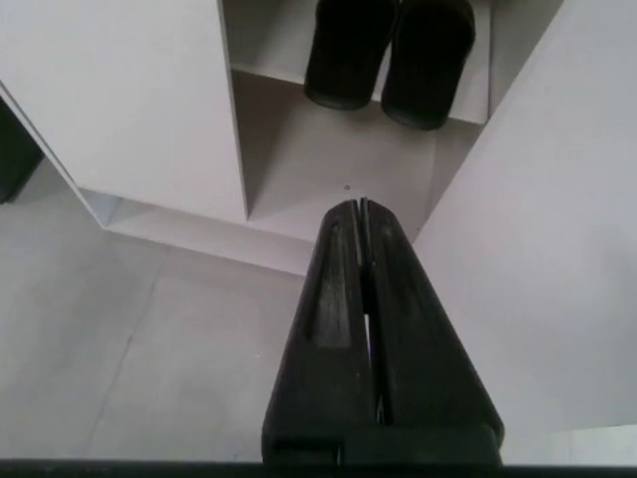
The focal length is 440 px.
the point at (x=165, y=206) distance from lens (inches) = 28.1
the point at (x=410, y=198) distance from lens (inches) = 28.3
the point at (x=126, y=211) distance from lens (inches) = 30.3
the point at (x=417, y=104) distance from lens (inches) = 18.2
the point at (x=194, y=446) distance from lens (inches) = 25.1
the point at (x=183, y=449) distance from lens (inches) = 25.2
